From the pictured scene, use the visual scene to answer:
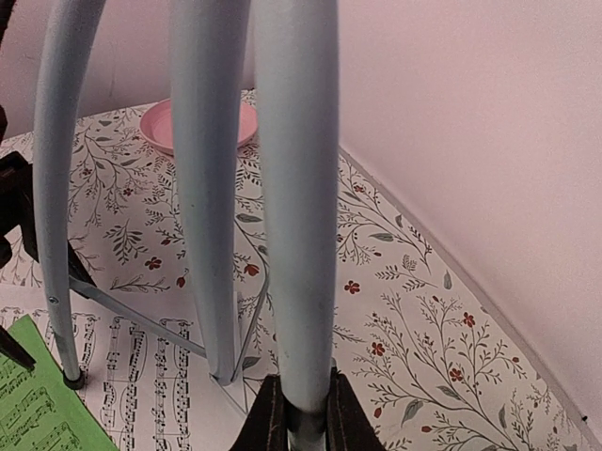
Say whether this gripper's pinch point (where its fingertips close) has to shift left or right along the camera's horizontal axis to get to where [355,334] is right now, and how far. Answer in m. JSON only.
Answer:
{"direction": "right", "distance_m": 0.049}

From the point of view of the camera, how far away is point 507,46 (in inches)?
10.50

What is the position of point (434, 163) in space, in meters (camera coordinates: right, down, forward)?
(0.179, -0.082, 0.406)

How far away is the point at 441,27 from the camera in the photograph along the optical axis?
0.328 m

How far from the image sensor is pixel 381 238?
1.302 ft

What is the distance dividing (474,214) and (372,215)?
0.137 metres

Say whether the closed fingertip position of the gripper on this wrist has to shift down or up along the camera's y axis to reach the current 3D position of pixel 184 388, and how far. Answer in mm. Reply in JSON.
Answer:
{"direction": "down", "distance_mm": 84}

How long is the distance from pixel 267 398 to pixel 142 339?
0.232m

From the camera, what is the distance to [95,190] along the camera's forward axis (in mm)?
369

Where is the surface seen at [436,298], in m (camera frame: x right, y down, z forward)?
(0.155, 0.086, 0.343)

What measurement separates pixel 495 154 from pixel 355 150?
0.834 feet

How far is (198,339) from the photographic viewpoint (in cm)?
26.4

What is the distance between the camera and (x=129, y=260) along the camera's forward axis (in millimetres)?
307

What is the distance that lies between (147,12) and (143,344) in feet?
1.944

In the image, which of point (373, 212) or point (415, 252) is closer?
point (415, 252)

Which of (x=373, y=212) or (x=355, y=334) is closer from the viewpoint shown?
(x=355, y=334)

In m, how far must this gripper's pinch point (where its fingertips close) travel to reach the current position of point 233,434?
0.173

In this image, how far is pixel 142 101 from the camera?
0.608 m

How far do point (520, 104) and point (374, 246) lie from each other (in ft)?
0.798

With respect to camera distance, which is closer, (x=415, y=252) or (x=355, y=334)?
(x=355, y=334)

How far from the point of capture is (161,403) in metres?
0.216

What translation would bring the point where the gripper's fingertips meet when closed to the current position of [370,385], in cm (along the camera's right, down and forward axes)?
(6.0, 9.4, 16.7)

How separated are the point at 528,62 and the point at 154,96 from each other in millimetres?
681

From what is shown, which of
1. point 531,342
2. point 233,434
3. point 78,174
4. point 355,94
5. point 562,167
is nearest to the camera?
point 233,434

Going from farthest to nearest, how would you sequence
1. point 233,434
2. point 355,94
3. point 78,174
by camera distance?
point 355,94 → point 78,174 → point 233,434

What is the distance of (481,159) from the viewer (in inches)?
13.49

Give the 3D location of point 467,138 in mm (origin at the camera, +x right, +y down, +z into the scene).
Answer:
(204, -106, 351)
